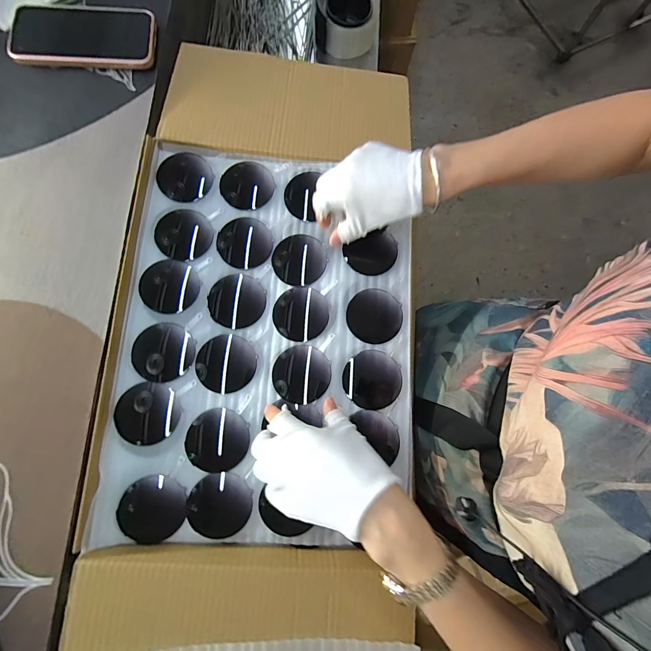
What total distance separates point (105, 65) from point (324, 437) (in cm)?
50.5

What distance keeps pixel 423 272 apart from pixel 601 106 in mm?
1063

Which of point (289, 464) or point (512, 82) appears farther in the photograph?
point (512, 82)

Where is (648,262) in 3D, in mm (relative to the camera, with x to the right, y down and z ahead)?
(175, -34, 187)

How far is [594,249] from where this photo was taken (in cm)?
135.7

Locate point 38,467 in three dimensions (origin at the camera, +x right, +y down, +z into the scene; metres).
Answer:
(-0.284, 0.141, 0.342)

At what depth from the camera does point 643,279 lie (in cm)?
17.8

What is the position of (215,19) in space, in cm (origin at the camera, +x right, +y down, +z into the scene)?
(-19.2, -53.7, 60.7)

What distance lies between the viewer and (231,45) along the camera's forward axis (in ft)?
1.987

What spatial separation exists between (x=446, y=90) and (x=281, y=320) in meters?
1.543

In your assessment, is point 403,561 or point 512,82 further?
point 512,82

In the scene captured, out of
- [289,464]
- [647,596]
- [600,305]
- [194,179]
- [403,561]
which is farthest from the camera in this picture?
[194,179]

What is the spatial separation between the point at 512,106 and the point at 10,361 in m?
1.882

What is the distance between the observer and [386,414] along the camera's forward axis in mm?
377

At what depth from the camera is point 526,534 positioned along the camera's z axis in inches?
8.23

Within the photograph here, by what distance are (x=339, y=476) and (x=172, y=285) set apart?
1.214 feet

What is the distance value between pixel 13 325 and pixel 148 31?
1.267 feet

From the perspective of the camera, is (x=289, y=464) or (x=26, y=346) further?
(x=26, y=346)

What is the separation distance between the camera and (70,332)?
0.367m

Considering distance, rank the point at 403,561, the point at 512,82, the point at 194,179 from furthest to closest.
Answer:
1. the point at 512,82
2. the point at 194,179
3. the point at 403,561

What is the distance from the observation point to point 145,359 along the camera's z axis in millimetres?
468

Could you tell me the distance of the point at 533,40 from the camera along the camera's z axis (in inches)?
62.05

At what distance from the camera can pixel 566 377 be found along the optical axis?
18.9 centimetres
